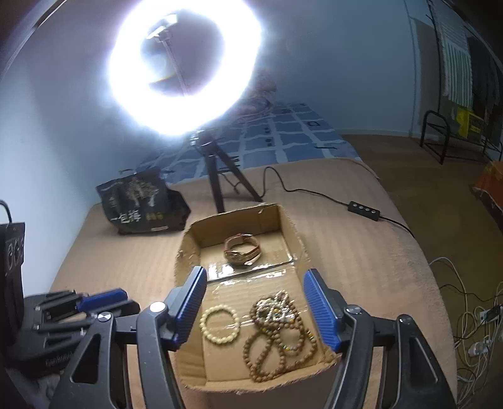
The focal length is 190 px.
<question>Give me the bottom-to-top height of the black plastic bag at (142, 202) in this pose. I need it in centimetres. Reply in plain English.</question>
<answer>I'd say 13.8 centimeters.</answer>
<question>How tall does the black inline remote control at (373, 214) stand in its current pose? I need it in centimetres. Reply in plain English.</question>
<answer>It stands 1.5 centimeters high.</answer>
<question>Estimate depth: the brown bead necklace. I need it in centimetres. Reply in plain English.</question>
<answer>It's 23.3 centimeters away.</answer>
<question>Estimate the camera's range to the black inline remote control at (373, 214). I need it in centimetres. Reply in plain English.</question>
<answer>Estimated at 32.9 centimeters.</answer>
